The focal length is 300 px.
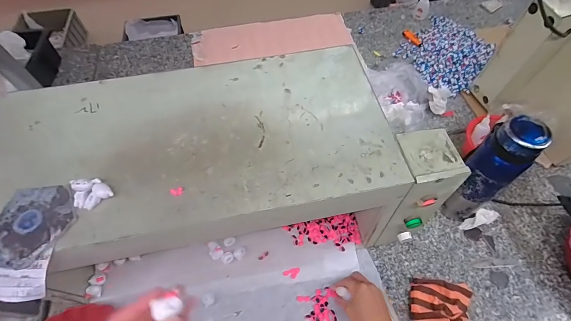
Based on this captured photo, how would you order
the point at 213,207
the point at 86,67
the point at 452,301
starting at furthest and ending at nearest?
the point at 86,67 → the point at 452,301 → the point at 213,207

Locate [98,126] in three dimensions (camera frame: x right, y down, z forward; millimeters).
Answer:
(-276, -49, 460)

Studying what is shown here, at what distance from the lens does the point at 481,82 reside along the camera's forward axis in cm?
80.3

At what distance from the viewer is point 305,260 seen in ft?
2.012

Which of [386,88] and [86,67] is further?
[86,67]

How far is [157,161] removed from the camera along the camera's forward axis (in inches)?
16.52

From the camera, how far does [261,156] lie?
419 millimetres

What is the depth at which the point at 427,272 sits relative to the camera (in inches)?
23.37

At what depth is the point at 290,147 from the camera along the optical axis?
42.3 centimetres

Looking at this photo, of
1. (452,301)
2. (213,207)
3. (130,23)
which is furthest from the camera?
(130,23)

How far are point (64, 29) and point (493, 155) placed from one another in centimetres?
273.5

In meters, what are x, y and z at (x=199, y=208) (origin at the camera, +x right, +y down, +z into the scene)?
(-0.107, 0.061, 0.379)

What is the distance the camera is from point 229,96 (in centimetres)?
48.7

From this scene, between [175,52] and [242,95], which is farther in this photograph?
[175,52]

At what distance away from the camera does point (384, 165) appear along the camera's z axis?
402mm

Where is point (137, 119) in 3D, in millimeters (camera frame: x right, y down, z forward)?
(-221, -61, 464)

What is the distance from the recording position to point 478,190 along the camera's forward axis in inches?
21.43

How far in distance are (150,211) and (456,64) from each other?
35.58 inches

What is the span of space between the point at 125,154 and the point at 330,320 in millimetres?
460

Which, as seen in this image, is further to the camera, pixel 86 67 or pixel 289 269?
pixel 86 67

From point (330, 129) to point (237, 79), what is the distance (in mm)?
185

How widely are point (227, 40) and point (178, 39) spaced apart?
175mm

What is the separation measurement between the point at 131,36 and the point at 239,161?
2175mm
